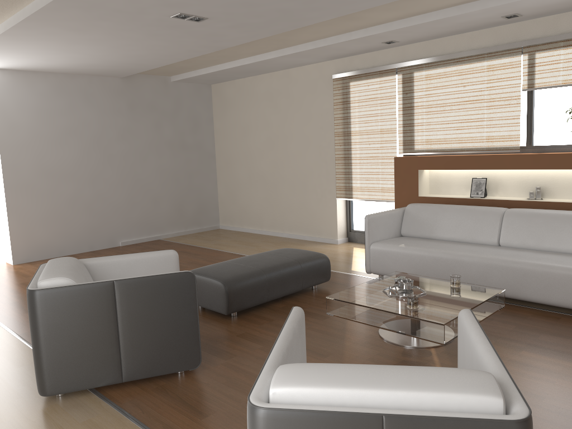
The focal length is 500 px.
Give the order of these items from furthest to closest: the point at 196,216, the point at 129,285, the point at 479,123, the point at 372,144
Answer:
the point at 196,216 → the point at 372,144 → the point at 479,123 → the point at 129,285

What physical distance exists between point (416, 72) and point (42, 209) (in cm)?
516

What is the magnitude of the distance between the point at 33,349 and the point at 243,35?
3.57 meters

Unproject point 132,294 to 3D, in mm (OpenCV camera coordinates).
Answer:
(-879, 458, 2829)

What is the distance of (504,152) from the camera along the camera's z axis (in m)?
5.18

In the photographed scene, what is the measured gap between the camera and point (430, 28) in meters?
5.07

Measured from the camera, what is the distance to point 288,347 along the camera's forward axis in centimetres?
179

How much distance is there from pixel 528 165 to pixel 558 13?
1.44 meters

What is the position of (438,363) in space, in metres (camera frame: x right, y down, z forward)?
(0.94, 0.92, 3.06)

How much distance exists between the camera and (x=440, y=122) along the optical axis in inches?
222

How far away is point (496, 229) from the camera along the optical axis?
183 inches

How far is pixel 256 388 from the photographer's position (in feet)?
4.74

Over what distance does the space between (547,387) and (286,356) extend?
1771mm

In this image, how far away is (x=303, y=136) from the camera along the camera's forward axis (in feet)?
23.5

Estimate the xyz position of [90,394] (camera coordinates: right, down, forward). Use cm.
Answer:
(-112, 104, 285)

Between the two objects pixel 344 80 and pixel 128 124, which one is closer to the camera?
pixel 344 80

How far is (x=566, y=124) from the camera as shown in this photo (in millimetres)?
4981

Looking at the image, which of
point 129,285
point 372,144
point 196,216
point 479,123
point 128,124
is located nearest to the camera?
point 129,285

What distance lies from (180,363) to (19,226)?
4.63 metres

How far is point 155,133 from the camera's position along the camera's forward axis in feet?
25.7

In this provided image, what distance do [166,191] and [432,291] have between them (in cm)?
549

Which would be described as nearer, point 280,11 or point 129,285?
point 129,285

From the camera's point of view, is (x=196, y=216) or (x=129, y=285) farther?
(x=196, y=216)
